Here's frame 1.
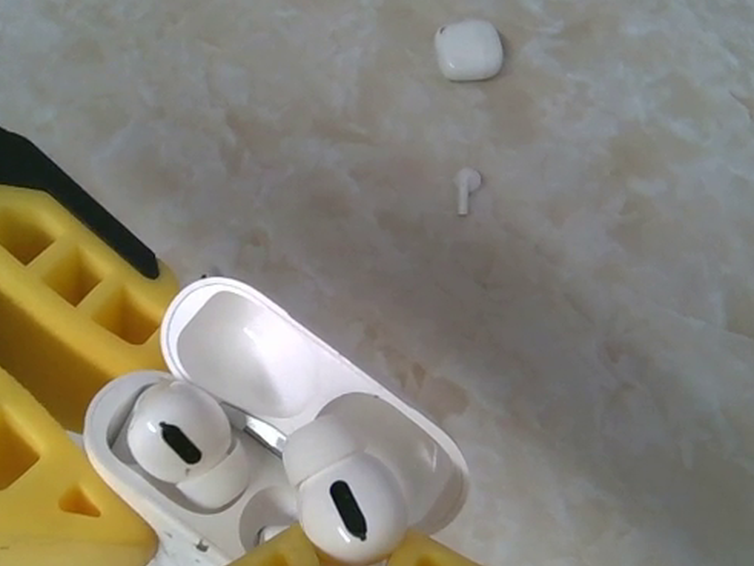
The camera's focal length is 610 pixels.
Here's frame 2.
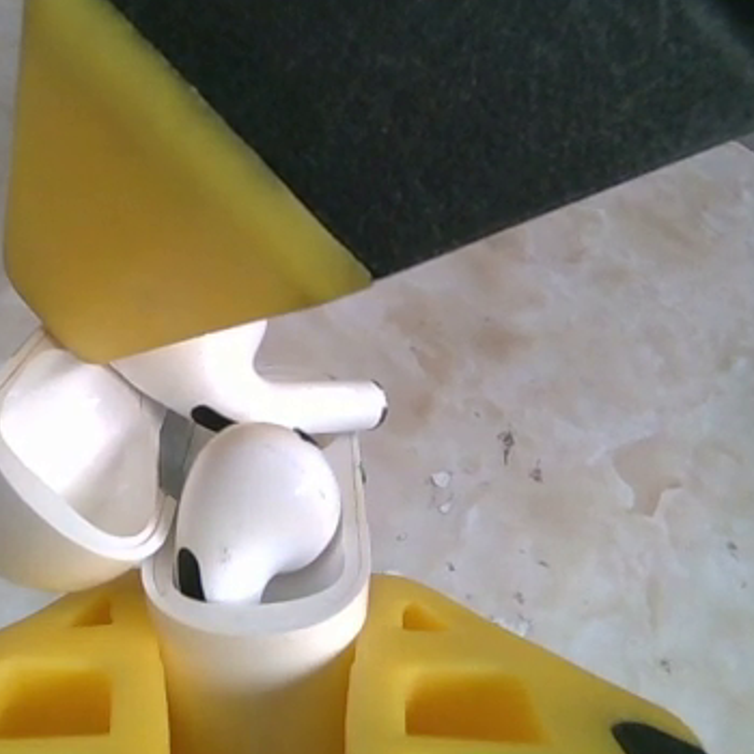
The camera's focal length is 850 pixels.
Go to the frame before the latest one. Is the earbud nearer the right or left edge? Left.
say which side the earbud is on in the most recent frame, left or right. Left.
